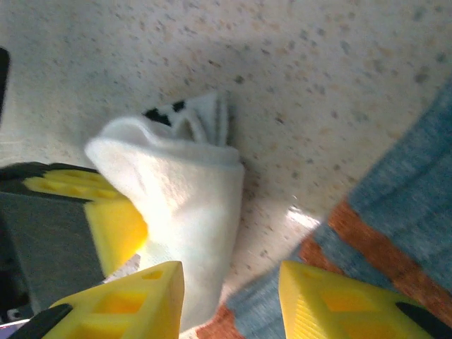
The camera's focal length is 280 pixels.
Which way, up or down in its own camera frame, should the end effector shift to point directly at the grey-blue sock at 402,219?
A) down
B) up
Answer: B
Which way, up or down in its own camera frame, should the end effector shift to point directly at the white sock at 183,205?
A) down
B) up
Answer: B
Is the white sock at 183,205 right of the gripper or left of it?
A) left
B) right
Answer: A
Moving forward 10 mm along where it's aimed, does the hand stay short of the white sock at 183,205?
A) Yes
B) No
Answer: A
Right or left: which way to slide the gripper toward the grey-blue sock at 402,219?
A) right
B) left
Answer: A
From the camera, how far is the grey-blue sock at 402,219?
A) 841 mm
B) 390 mm
C) 181 mm
D) 84 mm
Answer: D
